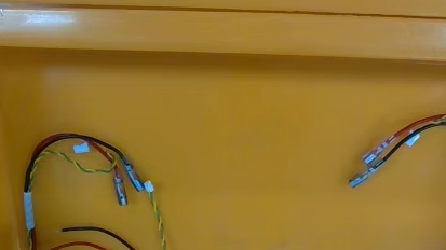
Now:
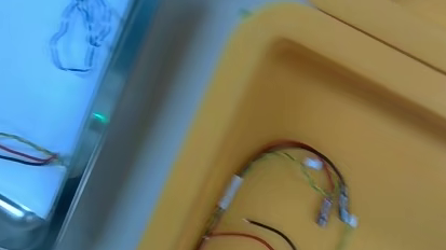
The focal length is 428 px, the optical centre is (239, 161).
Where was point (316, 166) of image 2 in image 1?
[87, 149]
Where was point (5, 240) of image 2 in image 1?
out of view
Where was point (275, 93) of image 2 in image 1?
[10, 97]
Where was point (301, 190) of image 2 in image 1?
[89, 178]
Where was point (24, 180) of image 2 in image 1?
out of view
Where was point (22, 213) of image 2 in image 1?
out of view
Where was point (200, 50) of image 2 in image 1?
out of view
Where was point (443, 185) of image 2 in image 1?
[214, 112]
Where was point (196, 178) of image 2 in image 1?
out of view
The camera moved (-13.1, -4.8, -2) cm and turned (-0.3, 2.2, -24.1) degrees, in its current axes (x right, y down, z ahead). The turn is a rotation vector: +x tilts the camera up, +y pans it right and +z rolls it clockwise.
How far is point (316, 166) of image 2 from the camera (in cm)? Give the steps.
In image 1: (87, 149)
Lens distortion: small
Without the rotation = (87, 149) rotated by (0.3, -2.2, 24.1) degrees = (88, 81)
Shift in x = 88 − 316 = -228 px
Pixels from centre = 88 − 239 = -151 px
Depth = (focal length × move right − pixels from centre × move ahead) / shift = (428 × (-13.1) − (-151) × (-2)) / (-228) = (-5606.8 − 302) / (-228) = -5908.8 / (-228) = 25.9 cm
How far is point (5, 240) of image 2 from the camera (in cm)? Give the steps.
In image 1: out of view, so can't triangulate
Depth by eye ≈ 27.4 cm
